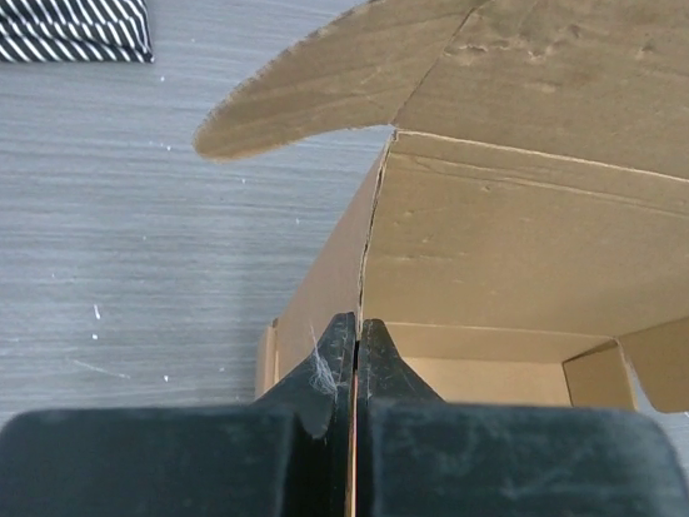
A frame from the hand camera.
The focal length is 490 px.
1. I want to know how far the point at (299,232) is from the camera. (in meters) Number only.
0.398
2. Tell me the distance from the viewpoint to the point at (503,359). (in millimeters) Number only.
371
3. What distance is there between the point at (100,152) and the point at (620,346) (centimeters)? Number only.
41.2
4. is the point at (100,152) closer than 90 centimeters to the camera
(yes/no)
yes
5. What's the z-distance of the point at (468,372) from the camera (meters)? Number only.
0.368
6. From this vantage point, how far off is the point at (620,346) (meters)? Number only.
0.330
